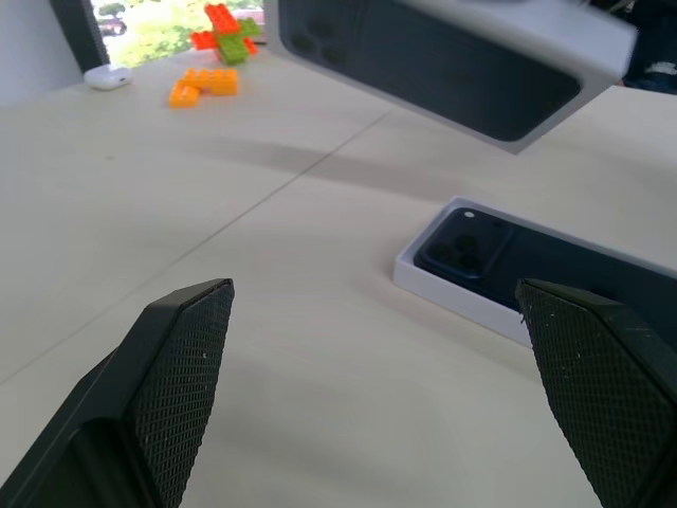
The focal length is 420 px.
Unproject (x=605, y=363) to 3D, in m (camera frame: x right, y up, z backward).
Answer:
(0.045, -0.018, -0.069)

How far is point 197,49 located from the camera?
22.68 inches

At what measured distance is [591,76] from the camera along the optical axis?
184mm

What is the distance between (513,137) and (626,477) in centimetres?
22.6

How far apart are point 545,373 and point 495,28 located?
152 mm

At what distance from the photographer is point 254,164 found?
14.49 inches

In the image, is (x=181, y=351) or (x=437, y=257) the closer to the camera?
(x=181, y=351)

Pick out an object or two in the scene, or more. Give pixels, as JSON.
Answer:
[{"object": "lid", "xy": [444, 62]}]

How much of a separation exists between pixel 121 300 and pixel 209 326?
0.626 ft

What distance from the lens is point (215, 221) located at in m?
0.305

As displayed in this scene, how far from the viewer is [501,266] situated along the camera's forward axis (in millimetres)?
245

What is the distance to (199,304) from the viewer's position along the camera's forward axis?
81 mm

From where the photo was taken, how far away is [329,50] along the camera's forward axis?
0.225 m

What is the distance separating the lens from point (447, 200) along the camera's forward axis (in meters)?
0.329

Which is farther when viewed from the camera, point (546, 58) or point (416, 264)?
point (416, 264)

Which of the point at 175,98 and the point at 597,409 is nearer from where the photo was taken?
the point at 597,409

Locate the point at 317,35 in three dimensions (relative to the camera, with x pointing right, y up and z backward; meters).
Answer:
(-0.011, 0.117, -0.217)

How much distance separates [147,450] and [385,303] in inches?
7.69
